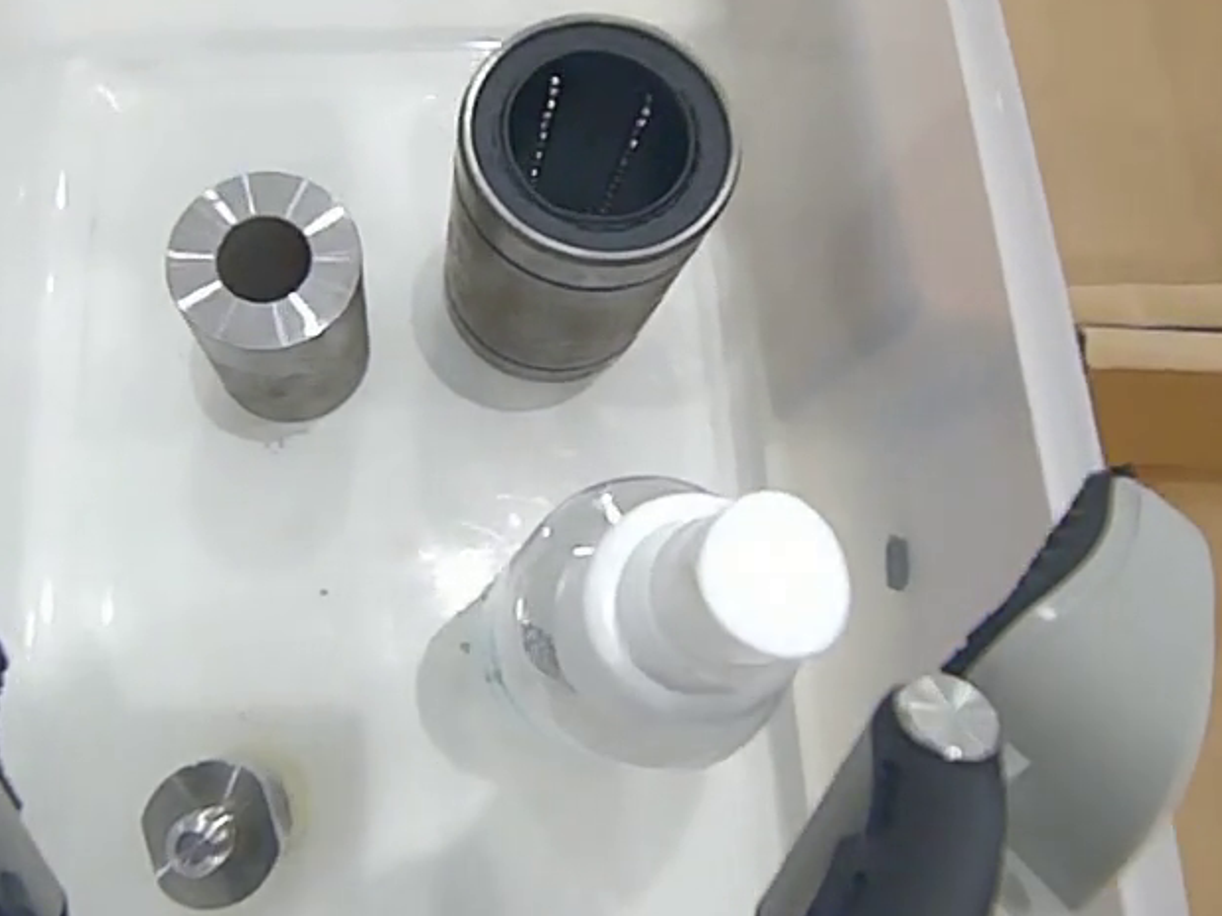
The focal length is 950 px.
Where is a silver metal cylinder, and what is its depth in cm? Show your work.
Position in the image: (259, 249)
Edge pixels: (197, 343), (360, 246)
Size in pixels = √((360 − 197)² + (343 − 246)²) = 190 px
Real size ≈ 3.6 cm
Distance from the camera = focal length × real size / size in pixels = 950 × 3.6 / 190 = 18.0 cm
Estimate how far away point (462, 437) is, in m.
0.23
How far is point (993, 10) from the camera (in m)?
0.15
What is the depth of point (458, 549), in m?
0.22
